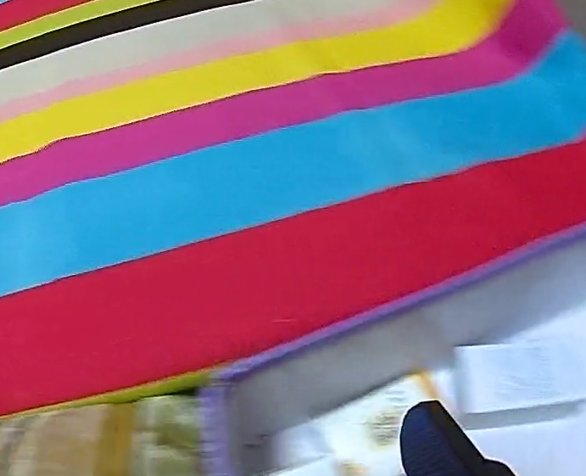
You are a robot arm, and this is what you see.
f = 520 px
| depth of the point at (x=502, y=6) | 32.7 centimetres. |
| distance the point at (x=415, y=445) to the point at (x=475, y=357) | 20.0 centimetres. |
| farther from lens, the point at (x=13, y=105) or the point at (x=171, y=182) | The point at (x=13, y=105). |
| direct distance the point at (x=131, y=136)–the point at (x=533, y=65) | 27.3 centimetres. |
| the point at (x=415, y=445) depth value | 10.2 centimetres. |
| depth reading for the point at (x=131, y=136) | 29.6 centimetres. |
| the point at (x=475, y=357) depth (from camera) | 28.4 centimetres. |
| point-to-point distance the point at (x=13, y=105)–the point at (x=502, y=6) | 35.8 centimetres. |
